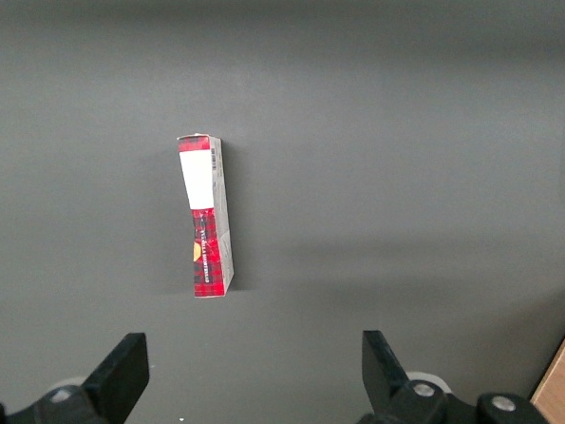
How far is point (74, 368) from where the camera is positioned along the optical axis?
58.9cm

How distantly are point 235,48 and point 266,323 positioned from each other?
0.40 meters

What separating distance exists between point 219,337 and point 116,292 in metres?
0.17

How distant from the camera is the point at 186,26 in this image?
491mm

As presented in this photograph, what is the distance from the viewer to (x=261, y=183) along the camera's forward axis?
525mm

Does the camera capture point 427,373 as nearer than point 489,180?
No

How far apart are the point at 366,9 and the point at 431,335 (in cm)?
48.1

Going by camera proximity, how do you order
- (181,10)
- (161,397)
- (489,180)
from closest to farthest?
(181,10) → (489,180) → (161,397)

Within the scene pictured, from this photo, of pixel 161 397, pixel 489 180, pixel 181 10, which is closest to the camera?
pixel 181 10

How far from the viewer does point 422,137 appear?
51.6 cm

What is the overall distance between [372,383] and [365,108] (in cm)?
44.4

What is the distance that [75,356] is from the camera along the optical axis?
0.57 m

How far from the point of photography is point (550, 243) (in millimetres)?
545

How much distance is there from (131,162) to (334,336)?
39.9 cm

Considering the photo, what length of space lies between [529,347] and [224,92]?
0.61m

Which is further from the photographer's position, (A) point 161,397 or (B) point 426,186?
(A) point 161,397

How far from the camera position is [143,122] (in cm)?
51.0

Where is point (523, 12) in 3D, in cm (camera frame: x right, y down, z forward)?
(31.9, -26.3, 49.1)

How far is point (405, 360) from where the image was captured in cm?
60.6

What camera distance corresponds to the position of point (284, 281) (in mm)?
552

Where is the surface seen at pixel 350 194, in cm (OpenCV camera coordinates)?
(9.8, -2.5, 53.0)

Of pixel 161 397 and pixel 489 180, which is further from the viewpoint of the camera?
pixel 161 397

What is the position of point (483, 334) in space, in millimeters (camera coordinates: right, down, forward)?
(314, 190, 571)
